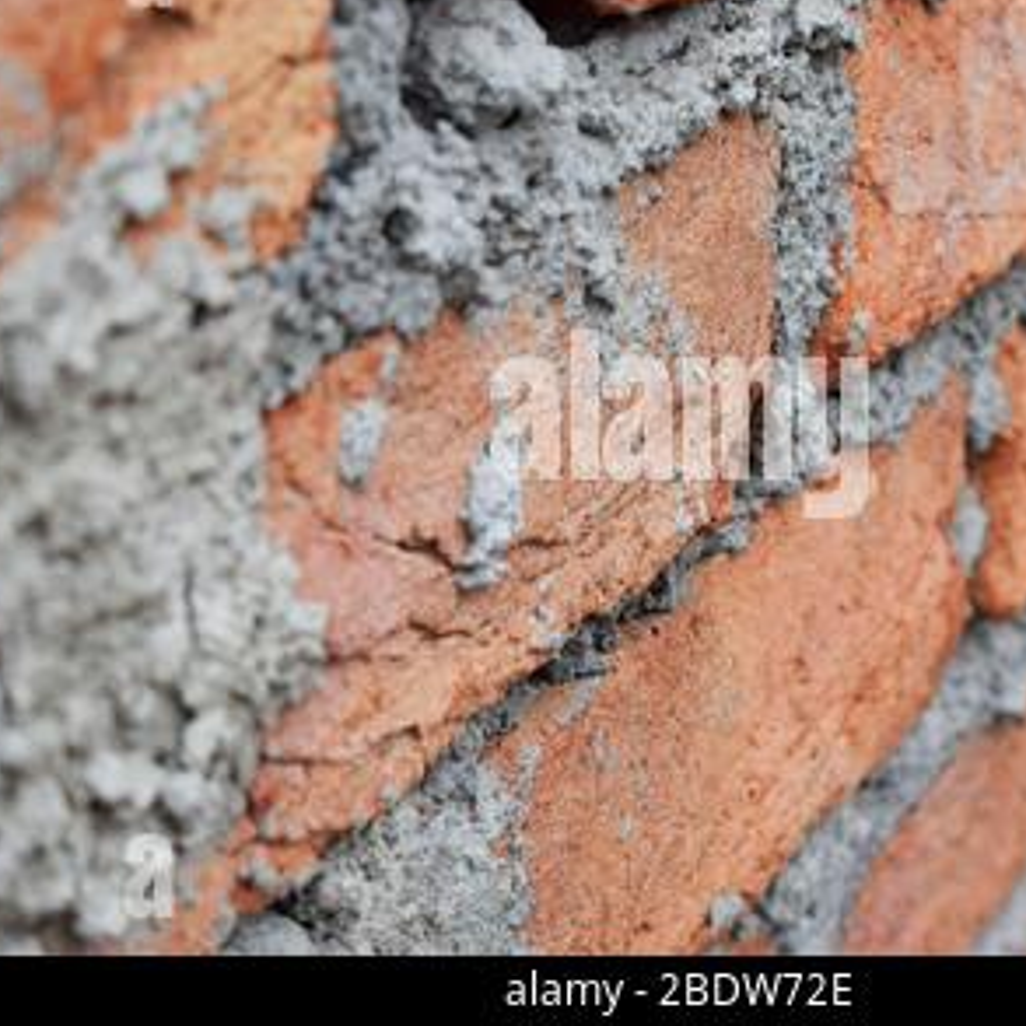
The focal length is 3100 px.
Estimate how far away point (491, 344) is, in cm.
54.6
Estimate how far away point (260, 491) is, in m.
0.50
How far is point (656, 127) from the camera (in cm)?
57.7
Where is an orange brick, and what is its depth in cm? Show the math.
Location: (425, 534)
Endpoints: (222, 877), (761, 134)
Apparent size = √((761 - 222)² + (877 - 134)²) = 918 px
Actual size ≈ 16.0 cm
Distance = focal length · actual size / apparent size = 3100 · 16.0 / 918 = 54.0 cm
